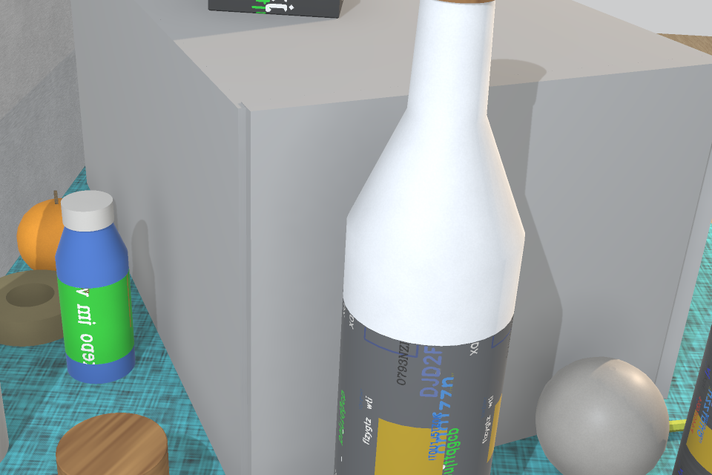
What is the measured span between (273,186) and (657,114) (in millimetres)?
215

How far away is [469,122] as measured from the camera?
1.199 feet

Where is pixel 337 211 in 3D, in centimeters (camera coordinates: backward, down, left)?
(-44.0, -1.2, 0.8)

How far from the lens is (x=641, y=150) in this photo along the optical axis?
50.4cm

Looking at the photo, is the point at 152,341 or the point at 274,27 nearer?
the point at 274,27

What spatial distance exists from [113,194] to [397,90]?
367 millimetres

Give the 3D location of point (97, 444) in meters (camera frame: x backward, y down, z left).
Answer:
(-0.459, 0.101, 0.126)

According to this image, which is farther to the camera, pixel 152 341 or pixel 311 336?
pixel 152 341

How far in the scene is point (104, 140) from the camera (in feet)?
2.42

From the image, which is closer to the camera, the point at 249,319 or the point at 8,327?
the point at 249,319

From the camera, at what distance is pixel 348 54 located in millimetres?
481

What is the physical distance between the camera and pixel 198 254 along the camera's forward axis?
50.8 cm

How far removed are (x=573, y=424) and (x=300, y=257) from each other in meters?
0.18

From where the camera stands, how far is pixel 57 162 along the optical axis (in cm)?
153.6

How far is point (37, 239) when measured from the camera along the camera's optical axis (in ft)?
2.22

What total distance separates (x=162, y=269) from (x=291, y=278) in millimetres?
183

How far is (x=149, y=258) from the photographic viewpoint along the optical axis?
63.9cm

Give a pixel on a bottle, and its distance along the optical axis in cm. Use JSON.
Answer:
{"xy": [94, 290], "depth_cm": 56.6}
